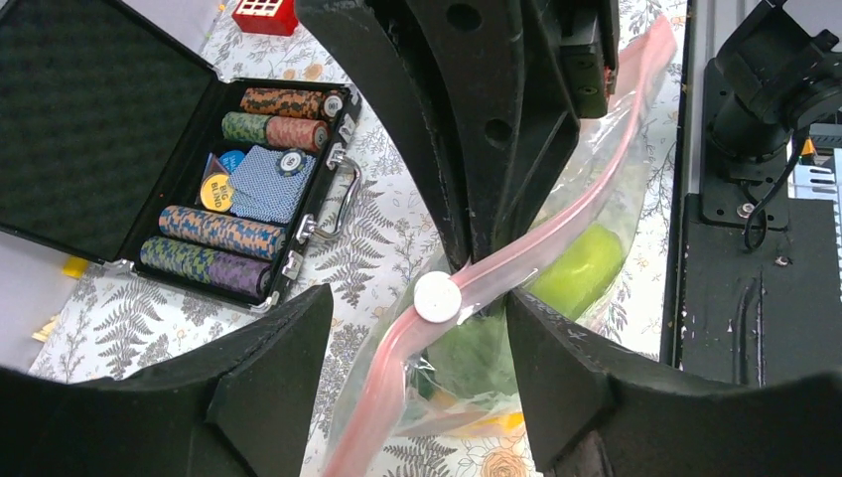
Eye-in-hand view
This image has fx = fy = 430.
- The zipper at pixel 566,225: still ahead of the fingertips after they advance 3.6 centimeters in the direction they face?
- nope
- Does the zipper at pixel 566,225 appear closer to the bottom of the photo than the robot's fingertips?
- nope
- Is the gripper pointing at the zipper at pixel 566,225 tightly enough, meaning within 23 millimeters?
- nope
